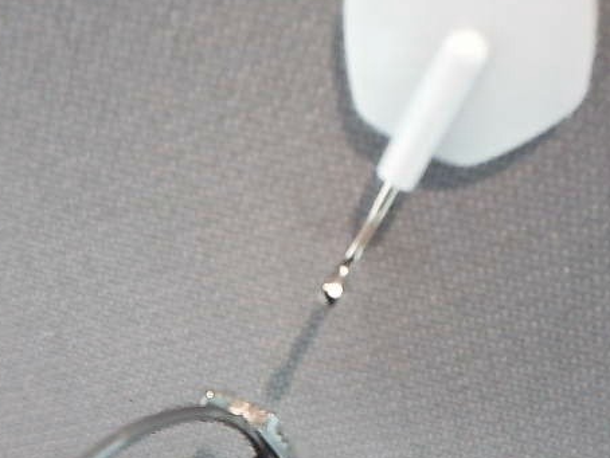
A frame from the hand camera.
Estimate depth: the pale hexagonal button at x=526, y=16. about 6.9cm
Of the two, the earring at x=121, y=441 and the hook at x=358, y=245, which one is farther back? the earring
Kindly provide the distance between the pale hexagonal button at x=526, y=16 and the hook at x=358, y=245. about 3.8cm
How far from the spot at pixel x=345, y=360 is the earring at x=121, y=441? about 5.0cm
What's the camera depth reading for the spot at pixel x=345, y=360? about 10.2cm
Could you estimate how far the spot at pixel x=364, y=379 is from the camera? about 10.4cm
